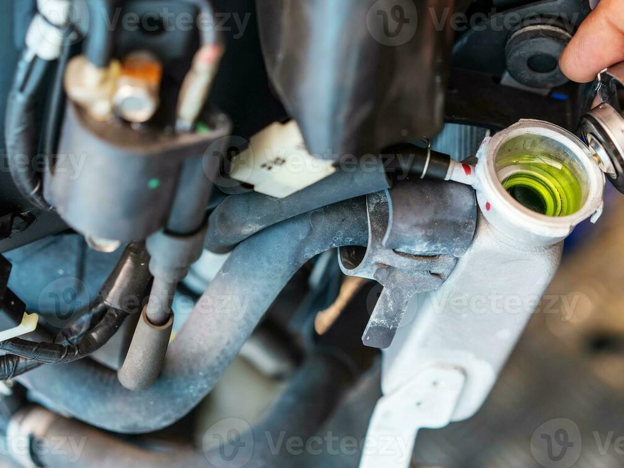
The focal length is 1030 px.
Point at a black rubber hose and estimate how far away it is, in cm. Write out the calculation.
Location: (205, 326)
Endpoints: (79, 419), (363, 204)
Size in the image = √((363 − 79)² + (419 − 204)²) = 356 px
Real size ≈ 11.5 cm
Distance from the camera = focal length × real size ÷ size in the image = 1030 × 11.5 ÷ 356 = 33.3 cm
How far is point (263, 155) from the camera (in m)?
0.292
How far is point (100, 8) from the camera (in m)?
0.244
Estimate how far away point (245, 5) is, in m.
0.302
